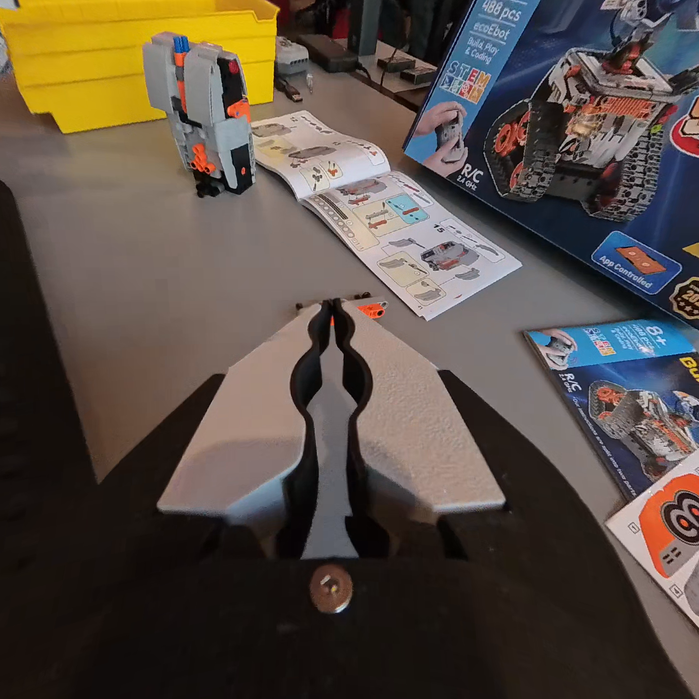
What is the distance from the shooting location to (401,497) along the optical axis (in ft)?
0.222

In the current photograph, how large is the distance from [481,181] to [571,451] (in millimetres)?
253

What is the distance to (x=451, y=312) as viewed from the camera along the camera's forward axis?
0.291 meters

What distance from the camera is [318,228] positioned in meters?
0.338

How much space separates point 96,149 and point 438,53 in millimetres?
2517

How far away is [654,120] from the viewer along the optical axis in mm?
261

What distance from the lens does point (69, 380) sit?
22.2 centimetres

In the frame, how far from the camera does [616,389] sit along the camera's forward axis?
259 mm

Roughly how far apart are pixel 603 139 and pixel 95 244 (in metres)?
0.418

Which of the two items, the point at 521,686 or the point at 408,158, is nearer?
the point at 521,686

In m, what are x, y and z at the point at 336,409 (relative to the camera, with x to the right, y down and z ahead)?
(-0.009, 0.037, 0.230)

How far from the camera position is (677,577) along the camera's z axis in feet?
0.635

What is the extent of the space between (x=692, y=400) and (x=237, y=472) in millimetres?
319

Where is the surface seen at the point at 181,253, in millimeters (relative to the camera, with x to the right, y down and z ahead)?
(-144, -82, 300)

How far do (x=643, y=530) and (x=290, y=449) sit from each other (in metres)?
0.228

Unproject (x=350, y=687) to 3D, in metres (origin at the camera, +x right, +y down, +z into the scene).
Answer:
(0.000, 0.039, 0.043)

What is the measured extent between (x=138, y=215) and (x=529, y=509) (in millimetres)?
375

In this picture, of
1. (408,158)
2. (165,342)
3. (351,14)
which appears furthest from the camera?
(351,14)

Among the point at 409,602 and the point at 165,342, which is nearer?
the point at 409,602

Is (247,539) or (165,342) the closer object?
(247,539)

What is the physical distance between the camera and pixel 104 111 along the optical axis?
1.297ft

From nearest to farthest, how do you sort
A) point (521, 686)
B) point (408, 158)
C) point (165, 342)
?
point (521, 686)
point (165, 342)
point (408, 158)

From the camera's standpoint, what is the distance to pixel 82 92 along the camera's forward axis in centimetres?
37.2
